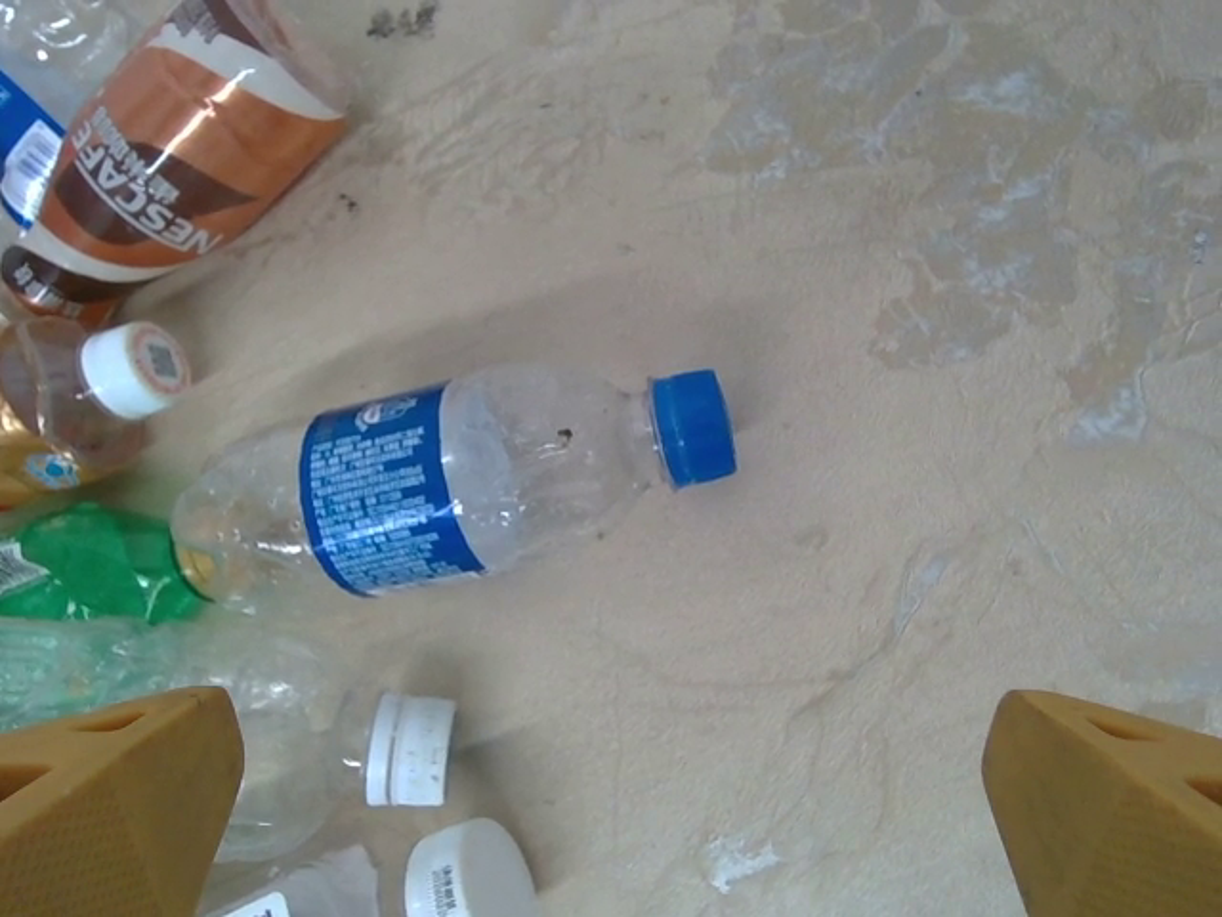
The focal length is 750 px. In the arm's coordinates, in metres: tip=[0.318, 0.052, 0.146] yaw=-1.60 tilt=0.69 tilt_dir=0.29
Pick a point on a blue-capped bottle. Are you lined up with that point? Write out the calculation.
Blue-capped bottle: at (451, 491)
Where the gripper would land, going straight down: (729, 650)
Gap right in the image ≈ -0.062 m
Gap up in the image ≈ 0.041 m
Image right, in the arm's axes = (cos(yaw), sin(yaw)) = (cos(-1.60), sin(-1.60)) = (-0.029, -1.000)
Image up, in the arm's axes = (-sin(yaw), cos(yaw)) = (1.000, -0.029)
Move = gap right * image right + gap up * image up = -0.062 * (-0.029, -1.000) + 0.041 * (1.000, -0.029) = (0.043, 0.061) m
Target = tip + move = (0.318, 0.052) + (0.043, 0.061) = (0.361, 0.113) m
Distance to move = sqrt(0.043^2 + 0.061^2) = 0.075 m
Lined up (within 0.02 m)? 0.075 >= 0.02, so no
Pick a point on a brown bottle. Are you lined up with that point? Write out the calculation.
Brown bottle: at (172, 142)
Where the gripper would land, going straight down: (729, 650)
Gap right in the image ≈ -0.164 m
Gap up in the image ≈ 0.154 m
Image right, in the arm's axes = (cos(yaw), sin(yaw)) = (cos(-1.60), sin(-1.60)) = (-0.029, -1.000)
Image up, in the arm's axes = (-sin(yaw), cos(yaw)) = (1.000, -0.029)
Move = gap right * image right + gap up * image up = -0.164 * (-0.029, -1.000) + 0.154 * (1.000, -0.029) = (0.159, 0.160) m
Target = tip + move = (0.318, 0.052) + (0.159, 0.160) = (0.477, 0.212) m
Distance to move = sqrt(0.159^2 + 0.160^2) = 0.226 m
Lined up (within 0.02 m)? 0.226 >= 0.02, so no
